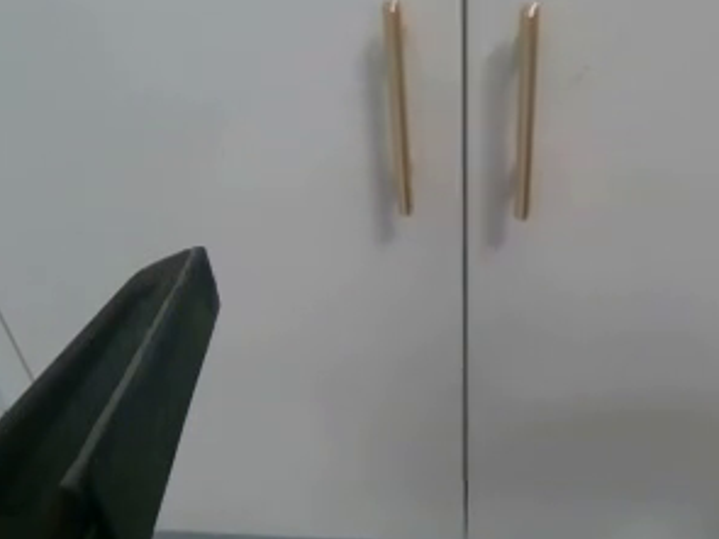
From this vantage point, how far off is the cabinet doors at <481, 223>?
Approx. 23.3 inches.
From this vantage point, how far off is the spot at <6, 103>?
Approx. 22.9 inches.
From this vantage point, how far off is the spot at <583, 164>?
Approx. 21.6 inches.
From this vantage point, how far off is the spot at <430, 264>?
Approx. 24.6 inches.
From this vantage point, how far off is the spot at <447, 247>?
Approx. 24.1 inches.
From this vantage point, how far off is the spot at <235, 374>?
Approx. 29.0 inches.
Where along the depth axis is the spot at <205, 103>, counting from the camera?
Approx. 22.1 inches.
